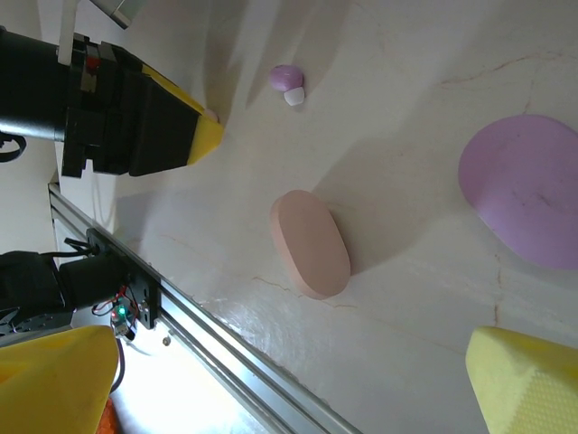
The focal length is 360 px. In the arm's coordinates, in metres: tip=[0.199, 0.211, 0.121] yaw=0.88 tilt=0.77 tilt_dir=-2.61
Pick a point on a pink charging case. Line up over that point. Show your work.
Pink charging case: pixel (311, 242)
Going straight down, the gripper lands at: (445, 249)
Error right in the image ≈ -0.055 m
Error up in the image ≈ 0.000 m
Image right, in the arm's axes = (cos(yaw), sin(yaw)) = (cos(0.88), sin(0.88)) = (0.637, 0.771)
Image up, in the arm's axes = (-sin(yaw), cos(yaw)) = (-0.771, 0.637)
Move = error right * image right + error up * image up = -0.055 * (0.637, 0.771) + 0.000 * (-0.771, 0.637) = (-0.035, -0.042) m
New position = tip + move = (0.199, 0.211) + (-0.035, -0.042) = (0.164, 0.169) m
Length of the move = sqrt((-0.035)^2 + (-0.042)^2) = 0.055 m
Lined up before the move (within 0.02 m)? 0.055 >= 0.02, so no
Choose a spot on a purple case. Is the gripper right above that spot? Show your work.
Purple case: pixel (524, 190)
Going straight down, the gripper lands at: (445, 249)
Error right in the image ≈ 0.033 m
Error up in the image ≈ 0.035 m
Image right, in the arm's axes = (cos(yaw), sin(yaw)) = (cos(0.88), sin(0.88)) = (0.637, 0.771)
Image up, in the arm's axes = (-sin(yaw), cos(yaw)) = (-0.771, 0.637)
Move = error right * image right + error up * image up = 0.033 * (0.637, 0.771) + 0.035 * (-0.771, 0.637) = (-0.006, 0.048) m
New position = tip + move = (0.199, 0.211) + (-0.006, 0.048) = (0.193, 0.259) m
Length of the move = sqrt((-0.006)^2 + 0.048^2) = 0.048 m
Lined up (within 0.02 m)? 0.048 >= 0.02, so no
